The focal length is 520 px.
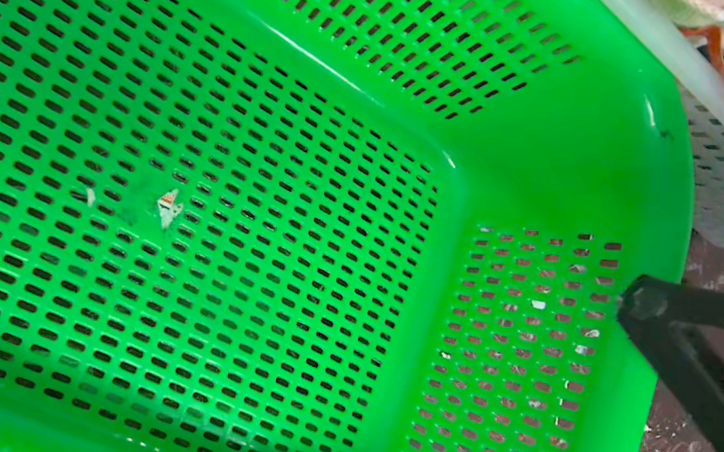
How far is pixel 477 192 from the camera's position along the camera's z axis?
30.1cm

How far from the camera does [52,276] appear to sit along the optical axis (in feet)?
0.630

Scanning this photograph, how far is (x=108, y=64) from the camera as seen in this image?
0.209 metres

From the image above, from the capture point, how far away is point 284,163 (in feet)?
0.818

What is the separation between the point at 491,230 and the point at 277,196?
11.4 cm

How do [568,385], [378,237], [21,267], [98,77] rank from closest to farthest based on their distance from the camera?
[21,267]
[98,77]
[568,385]
[378,237]

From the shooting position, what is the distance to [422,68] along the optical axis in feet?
0.849

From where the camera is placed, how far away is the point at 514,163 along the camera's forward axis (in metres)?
0.284

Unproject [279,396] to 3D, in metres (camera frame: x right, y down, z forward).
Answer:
(-0.041, 0.077, 0.249)

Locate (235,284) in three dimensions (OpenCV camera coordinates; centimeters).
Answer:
(-5.9, 2.6, 23.5)

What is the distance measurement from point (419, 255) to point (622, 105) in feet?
0.356

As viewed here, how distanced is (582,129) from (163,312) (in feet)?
0.652

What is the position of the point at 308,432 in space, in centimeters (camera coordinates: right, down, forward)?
(-2.7, 9.4, 25.4)

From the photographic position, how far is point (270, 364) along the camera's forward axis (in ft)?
0.795

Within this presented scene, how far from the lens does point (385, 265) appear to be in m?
0.280

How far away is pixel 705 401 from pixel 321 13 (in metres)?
0.190

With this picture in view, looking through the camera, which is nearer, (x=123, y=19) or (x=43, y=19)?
(x=43, y=19)

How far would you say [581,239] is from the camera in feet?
0.850

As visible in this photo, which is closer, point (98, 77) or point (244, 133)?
point (98, 77)

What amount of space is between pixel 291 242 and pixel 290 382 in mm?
63

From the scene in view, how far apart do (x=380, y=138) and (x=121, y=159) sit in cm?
13.3

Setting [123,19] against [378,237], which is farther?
[378,237]

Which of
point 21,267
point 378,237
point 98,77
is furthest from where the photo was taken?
point 378,237
